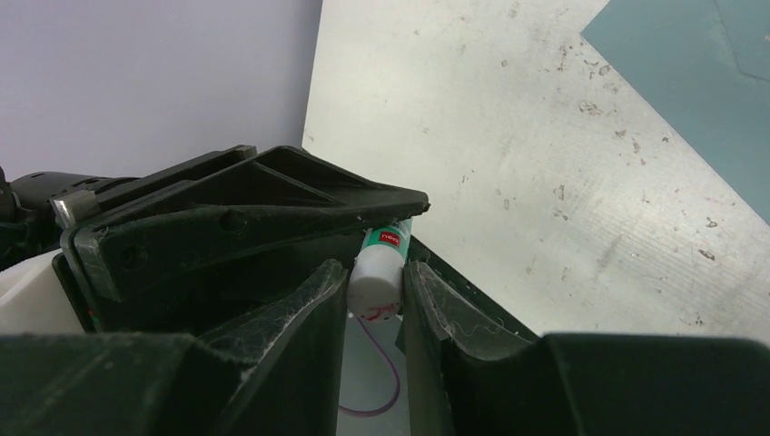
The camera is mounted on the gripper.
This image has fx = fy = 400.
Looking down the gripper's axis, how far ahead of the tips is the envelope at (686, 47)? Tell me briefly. 0.198m in the pointing direction.
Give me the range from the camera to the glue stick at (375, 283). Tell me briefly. 0.132m.
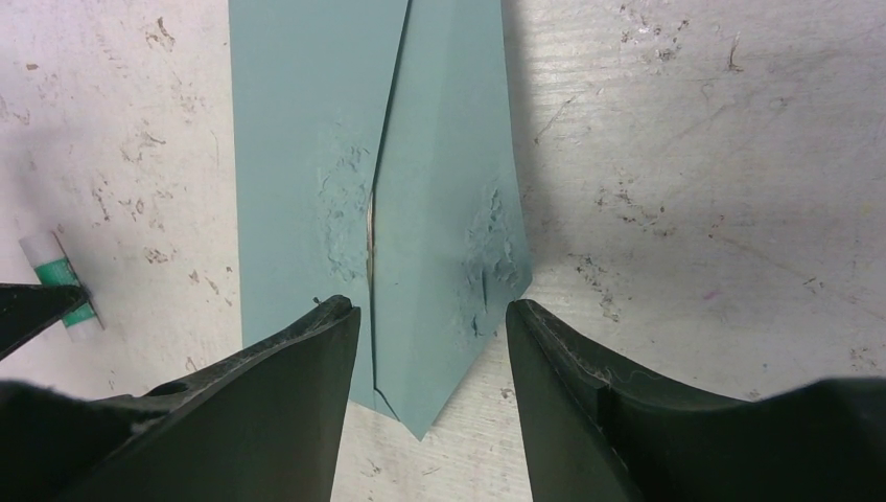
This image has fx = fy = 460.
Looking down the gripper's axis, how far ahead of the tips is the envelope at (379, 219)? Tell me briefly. 0.063m in the pointing direction.
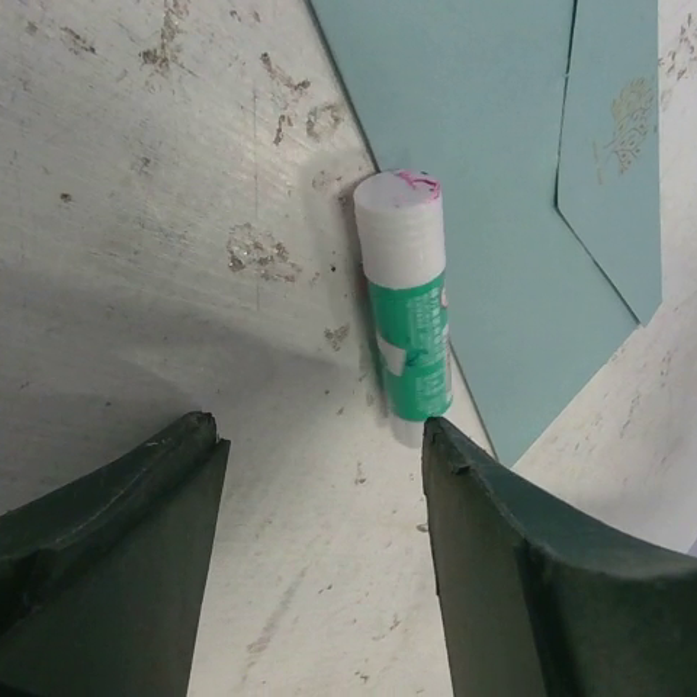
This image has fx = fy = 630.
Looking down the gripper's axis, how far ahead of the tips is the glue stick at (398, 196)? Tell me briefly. 0.036m in the pointing direction.
